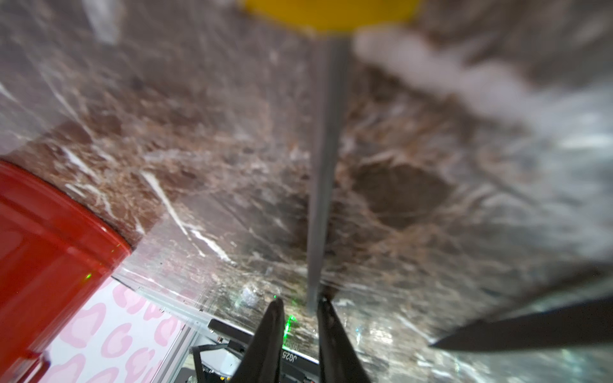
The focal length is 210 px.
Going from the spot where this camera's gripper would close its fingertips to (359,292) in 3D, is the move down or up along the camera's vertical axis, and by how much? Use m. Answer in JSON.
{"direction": "up", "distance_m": 0.017}

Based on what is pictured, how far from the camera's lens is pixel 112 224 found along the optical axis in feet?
0.43

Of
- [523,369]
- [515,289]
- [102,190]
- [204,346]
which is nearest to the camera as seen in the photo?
[515,289]

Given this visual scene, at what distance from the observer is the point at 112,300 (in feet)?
1.25

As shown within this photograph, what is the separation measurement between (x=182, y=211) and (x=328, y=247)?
0.06 m

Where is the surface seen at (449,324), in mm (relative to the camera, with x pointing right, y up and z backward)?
(48, -40, -68)

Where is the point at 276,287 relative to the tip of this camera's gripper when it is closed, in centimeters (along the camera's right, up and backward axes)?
(-1.1, 0.7, -0.8)

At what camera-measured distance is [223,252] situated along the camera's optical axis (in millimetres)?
96

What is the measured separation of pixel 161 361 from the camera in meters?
0.47

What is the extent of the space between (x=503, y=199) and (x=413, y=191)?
0.041 feet

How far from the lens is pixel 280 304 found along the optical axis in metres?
0.09

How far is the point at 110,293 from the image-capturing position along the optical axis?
14.83 inches

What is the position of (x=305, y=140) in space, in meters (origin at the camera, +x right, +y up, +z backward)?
(0.001, 0.009, -0.039)

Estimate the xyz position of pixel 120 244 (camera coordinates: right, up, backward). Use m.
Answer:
(-0.122, -0.034, -0.146)

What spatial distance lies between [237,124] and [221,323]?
296 millimetres

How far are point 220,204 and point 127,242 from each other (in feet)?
0.44

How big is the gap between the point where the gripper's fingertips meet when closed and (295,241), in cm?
4.6

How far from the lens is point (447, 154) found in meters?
0.03

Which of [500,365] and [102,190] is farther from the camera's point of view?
[102,190]

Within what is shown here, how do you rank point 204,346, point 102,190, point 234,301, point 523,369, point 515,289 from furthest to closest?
point 204,346 → point 234,301 → point 102,190 → point 523,369 → point 515,289

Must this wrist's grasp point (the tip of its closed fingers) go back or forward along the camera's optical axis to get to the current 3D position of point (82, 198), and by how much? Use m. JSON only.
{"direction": "forward", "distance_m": 0.022}

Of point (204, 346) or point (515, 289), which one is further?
point (204, 346)

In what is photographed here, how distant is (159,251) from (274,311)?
3.86 inches

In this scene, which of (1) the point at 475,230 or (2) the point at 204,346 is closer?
(1) the point at 475,230

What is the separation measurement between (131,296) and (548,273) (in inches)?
21.73

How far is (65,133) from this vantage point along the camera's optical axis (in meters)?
0.07

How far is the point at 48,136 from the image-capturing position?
3.01 inches
